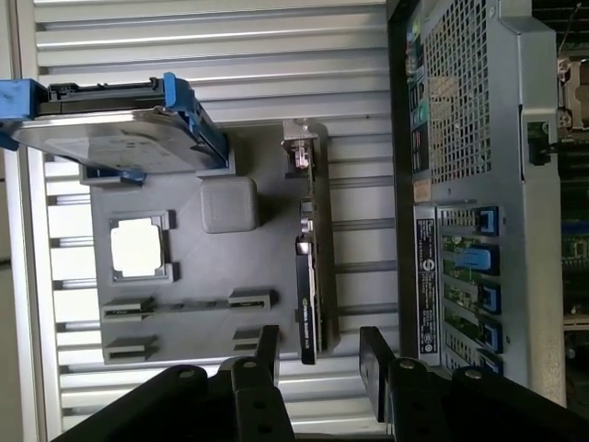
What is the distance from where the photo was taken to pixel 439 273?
1.031ft

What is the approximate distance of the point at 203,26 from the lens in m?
0.33

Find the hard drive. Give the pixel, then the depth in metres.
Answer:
(111,129), 0.194 metres

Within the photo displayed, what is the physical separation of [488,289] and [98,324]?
12.80 inches

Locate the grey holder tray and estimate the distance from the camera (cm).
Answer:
(198, 276), 32.8 cm

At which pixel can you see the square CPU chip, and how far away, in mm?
[137, 248], 313 mm

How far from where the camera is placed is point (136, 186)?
322 millimetres

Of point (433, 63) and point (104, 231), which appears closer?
point (433, 63)

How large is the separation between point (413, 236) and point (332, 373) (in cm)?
14.7

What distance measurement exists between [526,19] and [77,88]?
22.2cm

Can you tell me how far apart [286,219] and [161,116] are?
0.536ft

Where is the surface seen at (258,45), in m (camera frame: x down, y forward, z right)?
(-0.165, 0.332, -0.034)

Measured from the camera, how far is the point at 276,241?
32.9cm

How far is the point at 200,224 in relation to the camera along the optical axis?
1.073ft

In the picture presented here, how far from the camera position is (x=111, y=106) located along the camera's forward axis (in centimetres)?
17.9

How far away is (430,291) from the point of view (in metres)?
0.32

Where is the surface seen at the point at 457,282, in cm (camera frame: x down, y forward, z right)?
(4.4, 27.8, 12.5)

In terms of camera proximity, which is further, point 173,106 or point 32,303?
point 32,303

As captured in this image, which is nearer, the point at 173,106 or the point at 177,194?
the point at 173,106

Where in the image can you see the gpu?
(309, 276)

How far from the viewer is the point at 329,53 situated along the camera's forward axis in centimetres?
33.2
